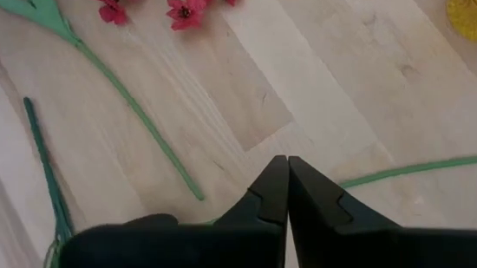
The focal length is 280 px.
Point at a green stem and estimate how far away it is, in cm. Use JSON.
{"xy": [82, 47], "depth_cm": 24.5}
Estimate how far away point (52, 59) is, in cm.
24.7
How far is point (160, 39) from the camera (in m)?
0.244
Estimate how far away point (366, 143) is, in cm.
22.3
